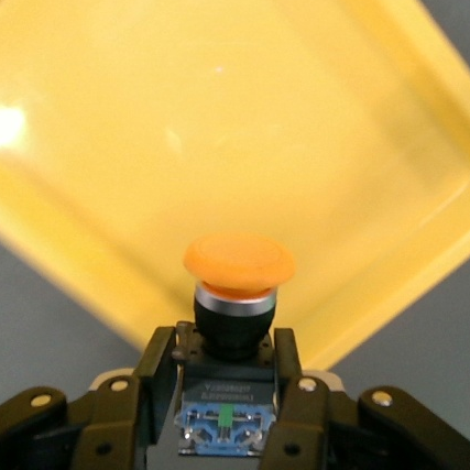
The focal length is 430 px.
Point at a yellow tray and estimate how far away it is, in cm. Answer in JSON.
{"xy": [116, 101], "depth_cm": 26.5}
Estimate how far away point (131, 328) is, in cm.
28.4
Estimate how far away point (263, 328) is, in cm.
15.1
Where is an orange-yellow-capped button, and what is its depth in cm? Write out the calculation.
Pixel: (241, 265)
Edge pixels: (185, 265), (294, 265)
Apparent span = 294 - 185 = 109 px
Physical span ~ 3.8 cm
Distance from the camera = focal length * physical span / apparent span = 430 * 3.8 / 109 = 15.0 cm
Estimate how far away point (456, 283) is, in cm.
31.9
